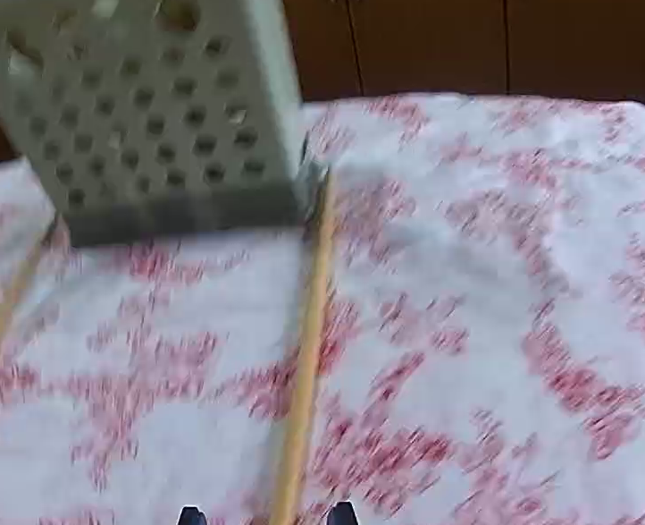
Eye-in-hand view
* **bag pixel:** bag not visible
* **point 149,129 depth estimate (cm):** 22.2
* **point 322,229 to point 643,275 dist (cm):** 13.8
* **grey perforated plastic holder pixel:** 136,98
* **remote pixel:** not in view
